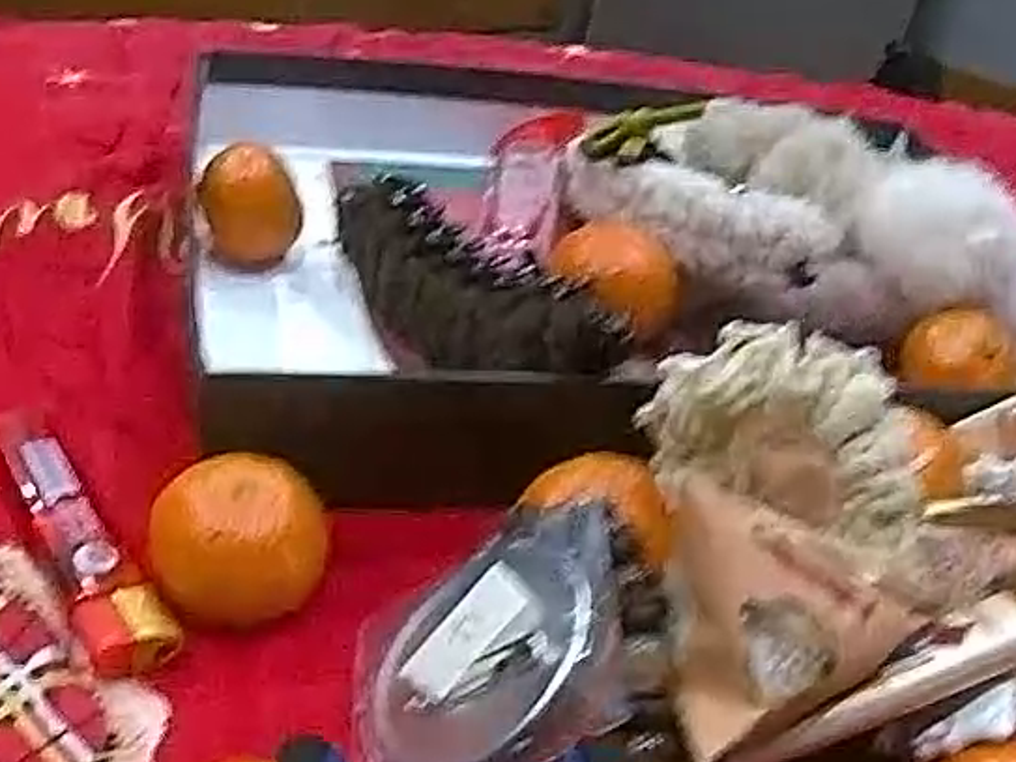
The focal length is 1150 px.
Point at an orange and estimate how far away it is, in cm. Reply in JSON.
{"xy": [240, 530], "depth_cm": 23.1}
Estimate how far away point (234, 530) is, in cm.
23.1
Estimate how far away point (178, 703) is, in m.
0.220
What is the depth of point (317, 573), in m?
0.243
